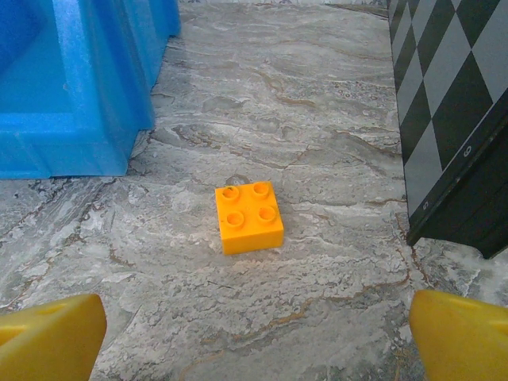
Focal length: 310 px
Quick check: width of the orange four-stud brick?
3.1 cm
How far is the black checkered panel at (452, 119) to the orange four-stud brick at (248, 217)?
10.9 cm
